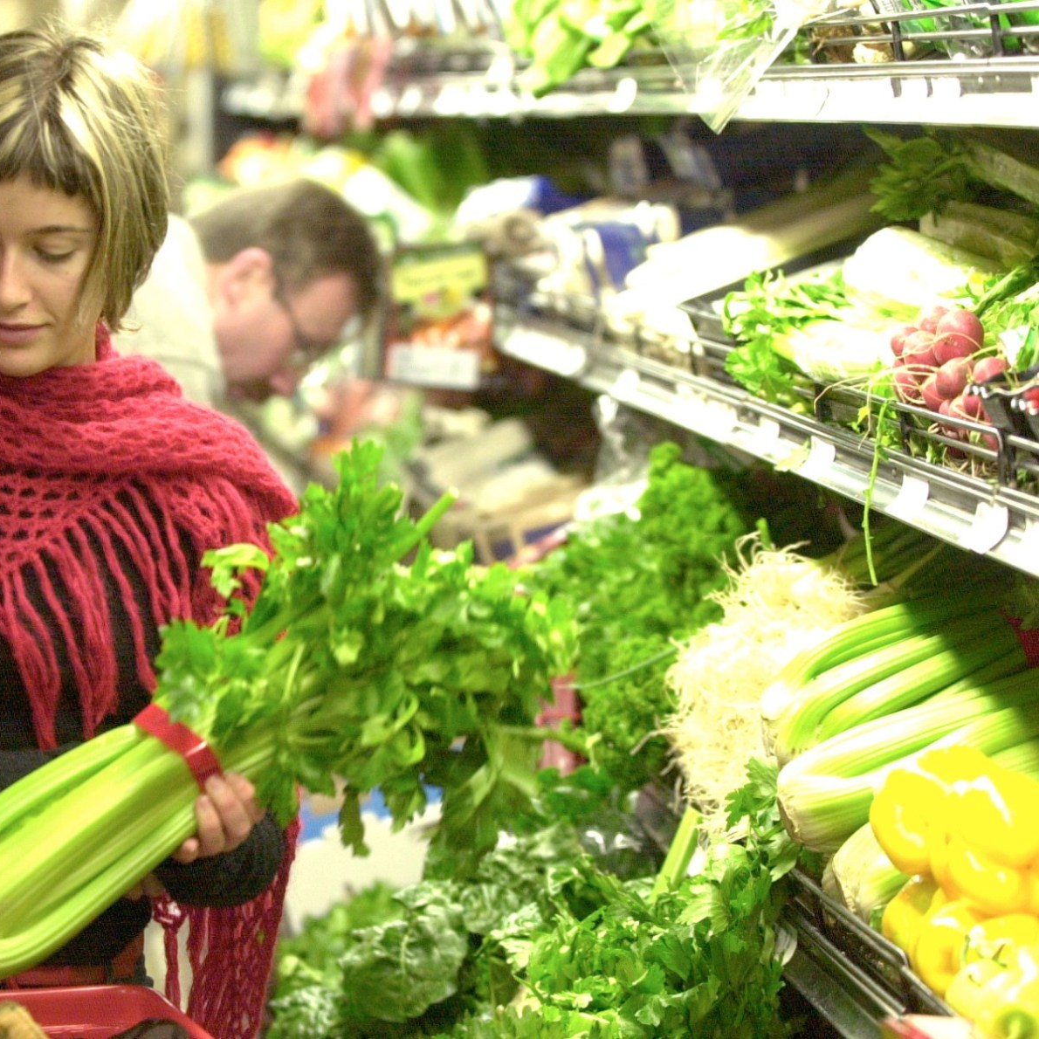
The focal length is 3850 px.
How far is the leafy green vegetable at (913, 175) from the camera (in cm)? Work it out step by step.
Edge pixels: (870, 180), (974, 180)
Physical size ≈ 8.6 cm
Apparent size = 974 - 870 = 104 px
Depth = focal length × physical size / apparent size = 3850 × 8.6 / 104 = 318.4 cm
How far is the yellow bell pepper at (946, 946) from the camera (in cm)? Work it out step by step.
Edge pixels: (963, 898), (922, 980)
Physical size ≈ 6.4 cm
Apparent size = √((963 - 922)² + (980 - 898)²) = 92 px
Depth = focal length × physical size / apparent size = 3850 × 6.4 / 92 = 267.8 cm
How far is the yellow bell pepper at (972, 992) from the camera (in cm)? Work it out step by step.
Edge pixels: (995, 960), (952, 1010)
Physical size ≈ 4.6 cm
Apparent size = √((995 - 952)² + (1010 - 960)²) = 66 px
Depth = focal length × physical size / apparent size = 3850 × 4.6 / 66 = 268.3 cm
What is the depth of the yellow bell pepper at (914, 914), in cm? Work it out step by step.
Edge pixels: (932, 878), (889, 940)
Physical size ≈ 5.4 cm
Apparent size = √((932 - 889)² + (940 - 878)²) = 75 px
Depth = focal length × physical size / apparent size = 3850 × 5.4 / 75 = 277.2 cm
